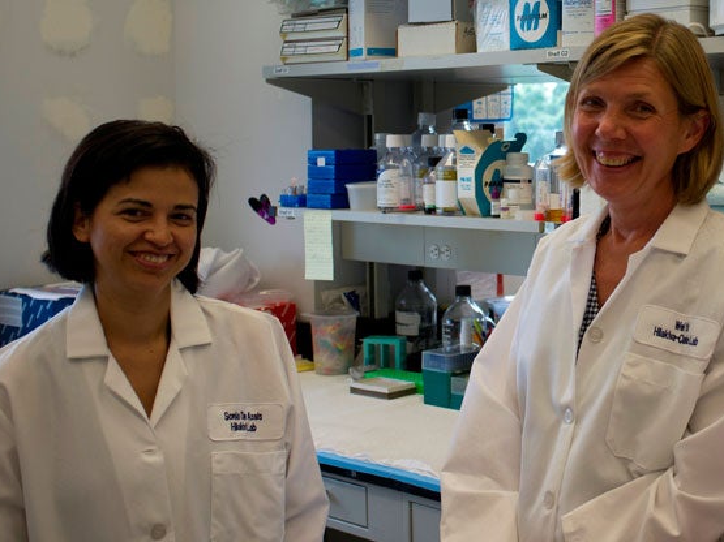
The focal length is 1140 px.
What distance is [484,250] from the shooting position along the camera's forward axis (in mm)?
3206

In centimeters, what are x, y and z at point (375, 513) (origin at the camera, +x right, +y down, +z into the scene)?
(3, 57, 266)

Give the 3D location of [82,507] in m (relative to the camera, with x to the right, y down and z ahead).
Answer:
(-0.40, 0.34, 1.66)

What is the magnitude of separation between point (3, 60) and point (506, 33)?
1606mm

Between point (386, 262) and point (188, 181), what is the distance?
177cm

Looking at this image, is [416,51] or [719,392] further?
[416,51]

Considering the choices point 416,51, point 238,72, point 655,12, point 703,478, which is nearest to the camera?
point 703,478

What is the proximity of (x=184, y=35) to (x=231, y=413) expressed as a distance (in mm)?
2437

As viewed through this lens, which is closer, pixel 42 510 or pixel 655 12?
pixel 42 510

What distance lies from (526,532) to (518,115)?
1.87 metres

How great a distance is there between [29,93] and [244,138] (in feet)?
2.27

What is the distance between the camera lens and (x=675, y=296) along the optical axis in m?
1.72

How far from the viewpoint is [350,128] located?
3.63 meters

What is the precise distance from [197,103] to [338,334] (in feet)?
3.41

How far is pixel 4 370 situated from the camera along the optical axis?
1.66 metres

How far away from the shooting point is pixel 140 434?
1683 millimetres

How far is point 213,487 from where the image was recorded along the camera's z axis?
5.65ft

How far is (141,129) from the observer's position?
170cm

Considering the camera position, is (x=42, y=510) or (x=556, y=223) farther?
(x=556, y=223)

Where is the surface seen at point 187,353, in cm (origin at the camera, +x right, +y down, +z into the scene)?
(-27, 13, 177)

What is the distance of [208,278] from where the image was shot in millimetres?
3521

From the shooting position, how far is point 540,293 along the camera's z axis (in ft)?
6.20

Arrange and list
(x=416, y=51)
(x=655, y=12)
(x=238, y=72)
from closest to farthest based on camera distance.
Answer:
(x=655, y=12) → (x=416, y=51) → (x=238, y=72)
